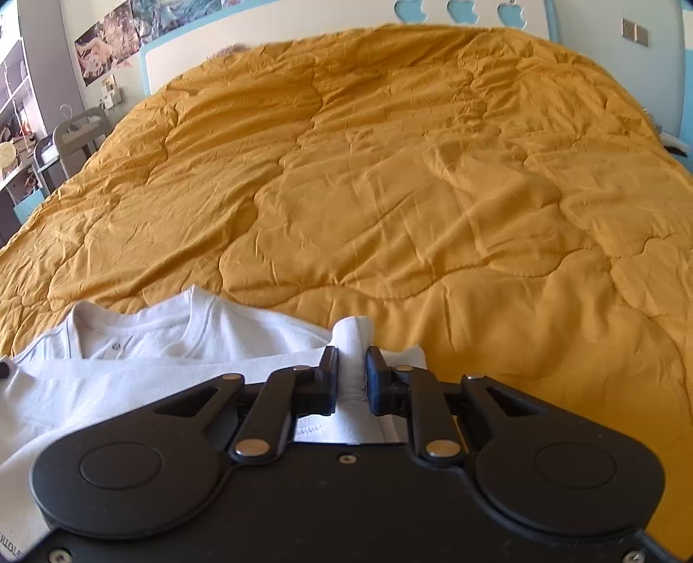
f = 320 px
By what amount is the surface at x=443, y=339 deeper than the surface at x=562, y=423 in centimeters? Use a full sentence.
The surface at x=443, y=339 is more remote from the camera than the surface at x=562, y=423 by 13.4 cm.
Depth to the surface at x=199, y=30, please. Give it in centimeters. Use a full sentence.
The camera is separated from the surface at x=199, y=30 by 82.1 cm.
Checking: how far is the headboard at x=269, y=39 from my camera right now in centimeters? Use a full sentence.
From the lens, the headboard at x=269, y=39 is about 83.8 cm away.
